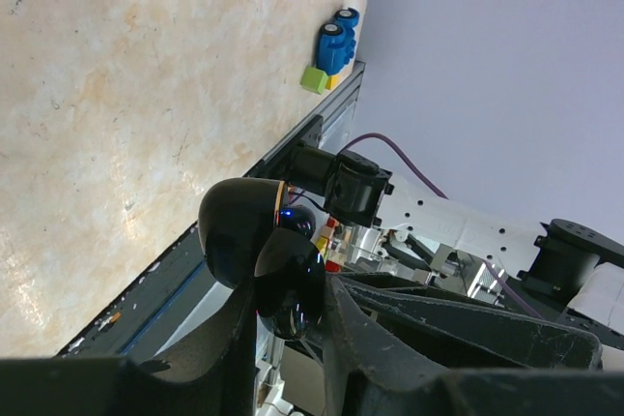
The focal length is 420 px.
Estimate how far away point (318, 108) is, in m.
0.647
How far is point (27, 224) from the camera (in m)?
0.240
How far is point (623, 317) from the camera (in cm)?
35.6
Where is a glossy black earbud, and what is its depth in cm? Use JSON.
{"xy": [289, 273], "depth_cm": 13.0}
